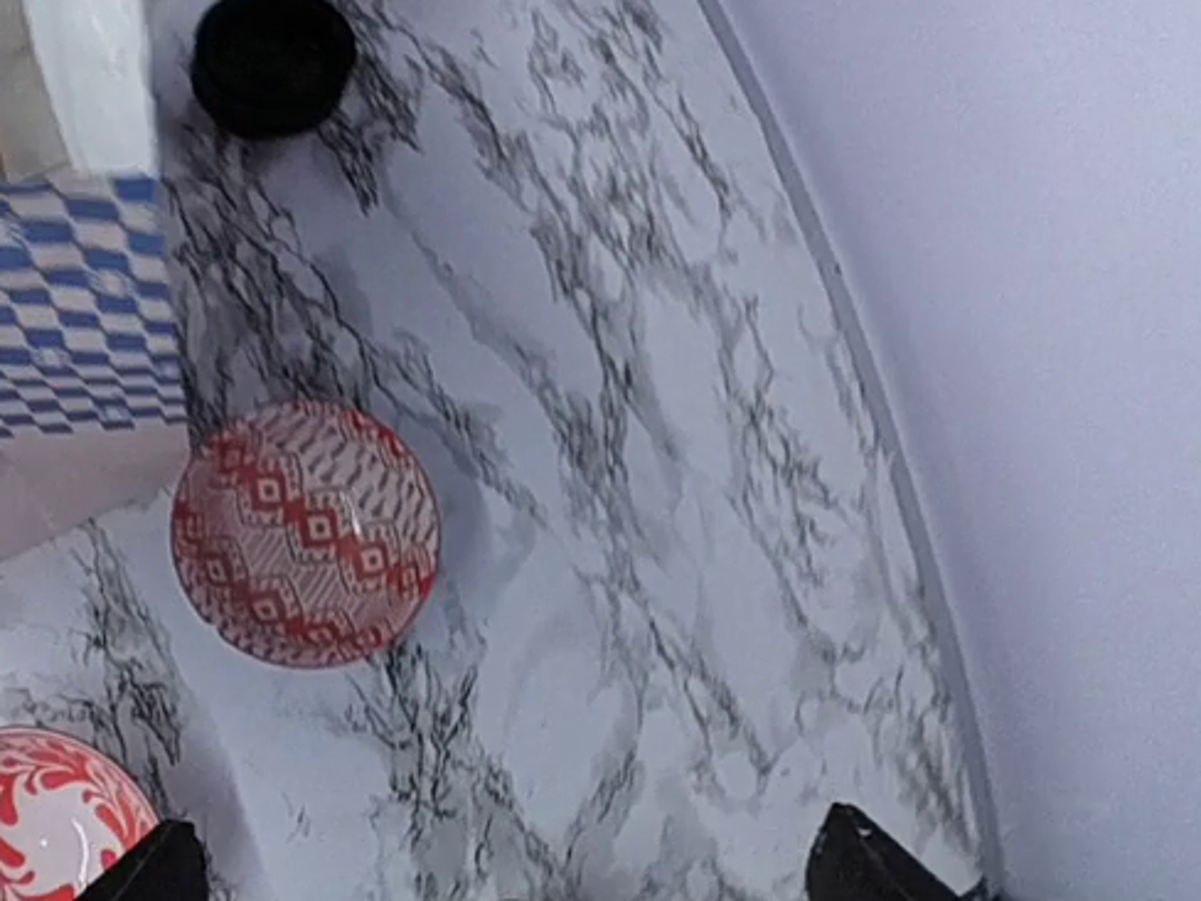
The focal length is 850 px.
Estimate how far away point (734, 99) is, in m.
0.596
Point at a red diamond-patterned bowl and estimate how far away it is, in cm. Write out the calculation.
Pixel: (306, 530)
Edges: (171, 534), (439, 534)
Apparent size = 439 - 171 = 268 px
Real size ≈ 11.8 cm
Distance = focal length × real size / apparent size = 850 × 11.8 / 268 = 37.4 cm
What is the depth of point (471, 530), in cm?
44.0
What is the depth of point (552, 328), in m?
0.487
